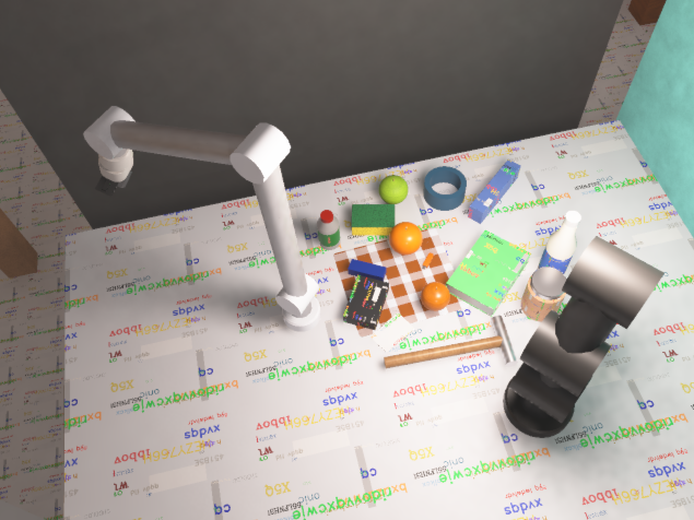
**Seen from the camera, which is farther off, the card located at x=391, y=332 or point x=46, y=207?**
Point x=46, y=207

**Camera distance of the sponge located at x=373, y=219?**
Roughly 1.57 m

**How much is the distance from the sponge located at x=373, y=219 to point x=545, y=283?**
Roughly 0.43 m

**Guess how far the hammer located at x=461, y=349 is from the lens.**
Roughly 1.40 m

